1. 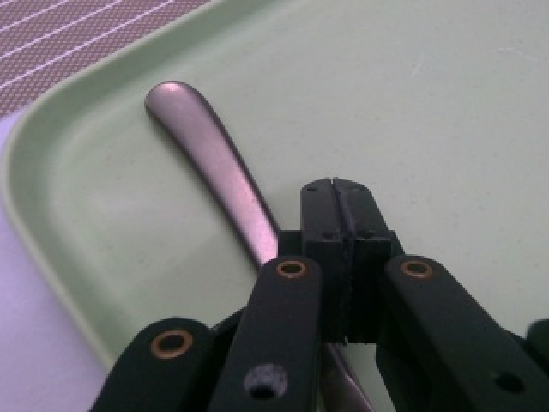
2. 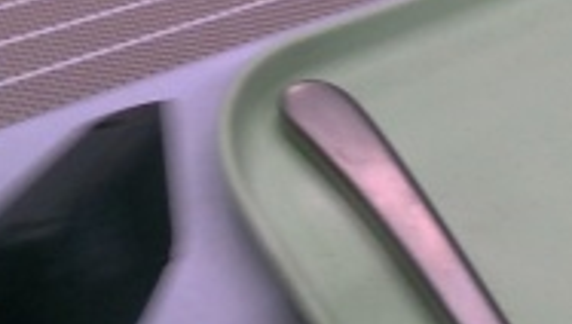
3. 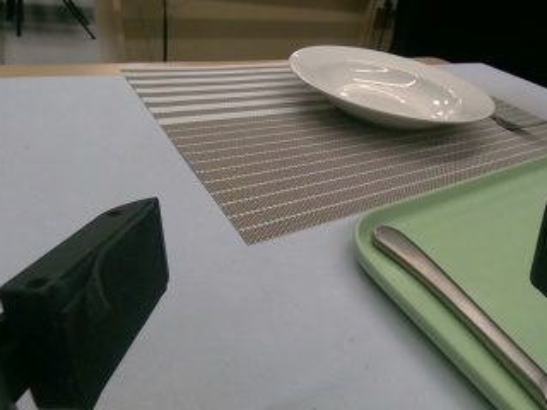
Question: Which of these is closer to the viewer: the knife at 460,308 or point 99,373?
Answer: Point 99,373

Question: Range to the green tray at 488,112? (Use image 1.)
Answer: Approx. 5 inches

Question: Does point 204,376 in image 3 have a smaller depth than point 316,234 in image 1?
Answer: No

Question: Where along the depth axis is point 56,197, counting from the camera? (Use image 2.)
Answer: Approx. 3 inches

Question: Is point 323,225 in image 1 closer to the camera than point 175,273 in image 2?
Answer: Yes

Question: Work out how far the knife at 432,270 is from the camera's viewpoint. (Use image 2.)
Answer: Approx. 5 inches

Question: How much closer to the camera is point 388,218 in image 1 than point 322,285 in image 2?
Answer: 1 inch

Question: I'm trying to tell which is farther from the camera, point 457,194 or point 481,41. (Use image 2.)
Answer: Point 481,41

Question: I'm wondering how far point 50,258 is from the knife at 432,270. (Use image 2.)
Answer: Approx. 4 inches

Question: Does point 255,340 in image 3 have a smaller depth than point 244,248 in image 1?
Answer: No

